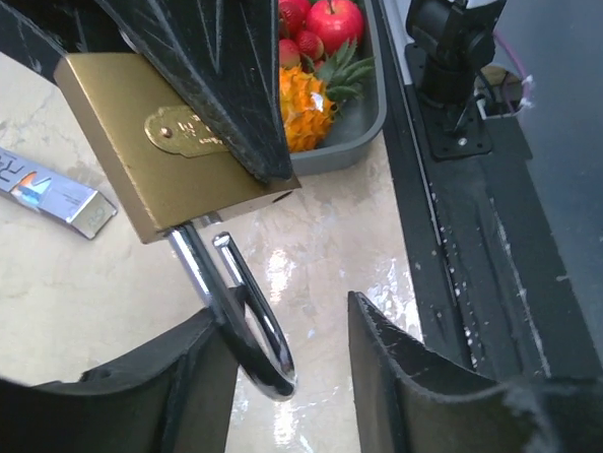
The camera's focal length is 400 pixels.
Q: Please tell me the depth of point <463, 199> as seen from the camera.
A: ~436 mm
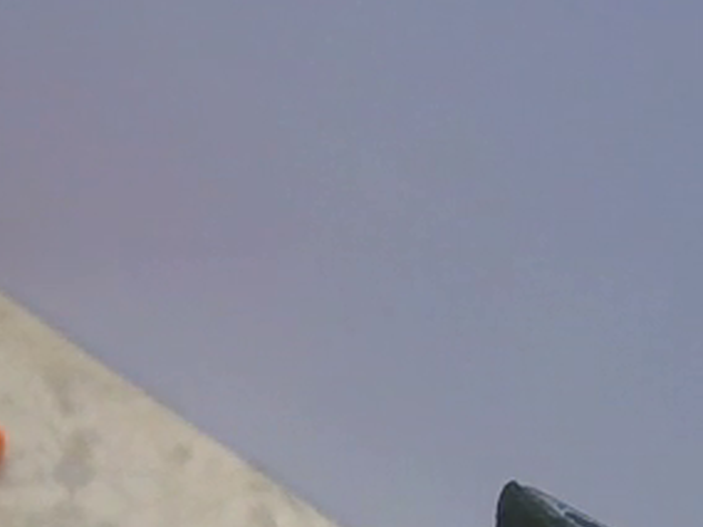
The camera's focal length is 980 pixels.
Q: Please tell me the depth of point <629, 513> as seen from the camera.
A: ~517 mm
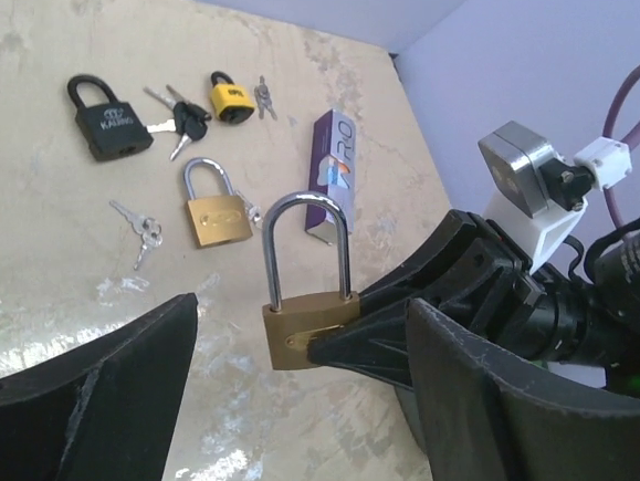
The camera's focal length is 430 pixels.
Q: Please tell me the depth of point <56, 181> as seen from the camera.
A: ~382 mm
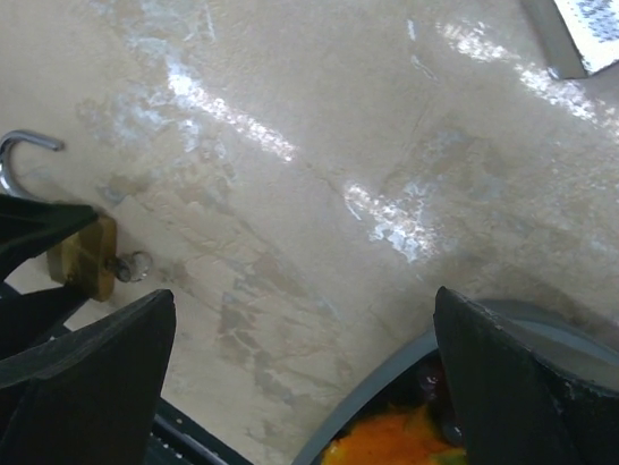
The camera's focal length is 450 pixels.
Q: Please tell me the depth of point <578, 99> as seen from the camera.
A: ~208 mm
